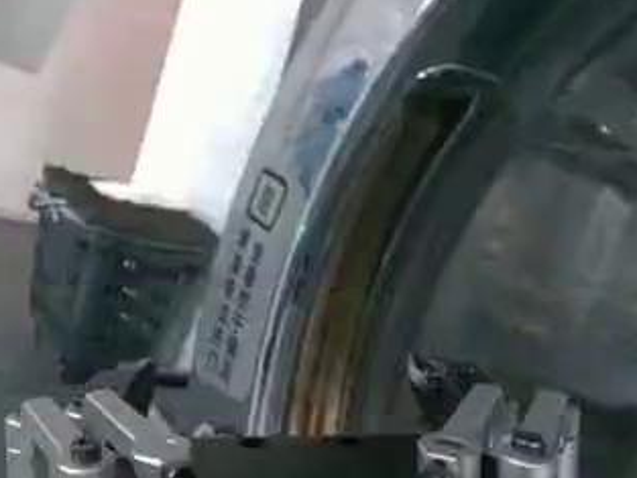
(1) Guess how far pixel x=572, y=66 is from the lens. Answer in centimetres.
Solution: around 24.6 cm
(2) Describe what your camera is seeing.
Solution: Metallic gripper parts at the bottom edge are in front of a large curved rim with a printed label, which looks like the door of a washing machine, with a dark basket-like container to the left.
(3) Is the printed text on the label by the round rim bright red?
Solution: No, it's dark.
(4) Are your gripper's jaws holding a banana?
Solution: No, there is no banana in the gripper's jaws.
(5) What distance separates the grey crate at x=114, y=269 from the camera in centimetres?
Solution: around 146.5 cm
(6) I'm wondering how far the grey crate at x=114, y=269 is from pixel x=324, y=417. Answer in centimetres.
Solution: around 127.0 cm
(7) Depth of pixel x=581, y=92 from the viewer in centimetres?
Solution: around 24.6 cm
